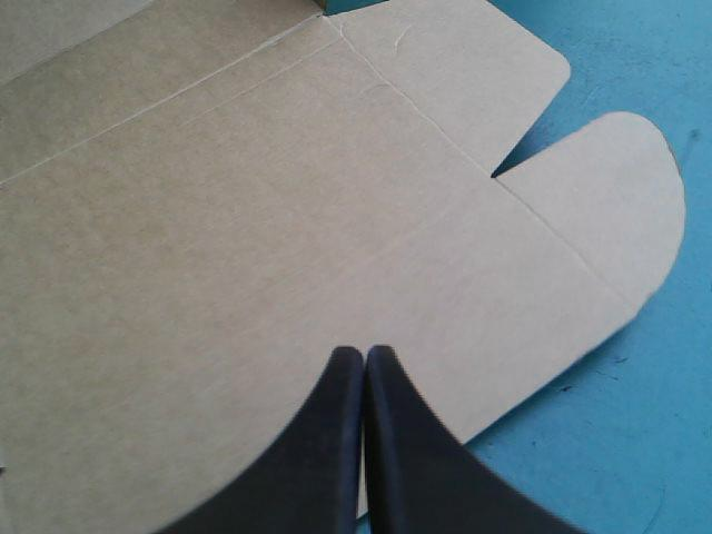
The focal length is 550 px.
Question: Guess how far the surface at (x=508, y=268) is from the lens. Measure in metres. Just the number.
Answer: 0.263

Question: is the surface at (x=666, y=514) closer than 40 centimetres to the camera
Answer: yes

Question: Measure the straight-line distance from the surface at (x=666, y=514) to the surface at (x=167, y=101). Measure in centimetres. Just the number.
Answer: 34.2

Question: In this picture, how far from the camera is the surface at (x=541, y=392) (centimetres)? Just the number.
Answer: 26.8

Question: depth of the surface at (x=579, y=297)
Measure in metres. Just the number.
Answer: 0.257

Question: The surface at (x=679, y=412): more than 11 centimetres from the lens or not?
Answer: yes

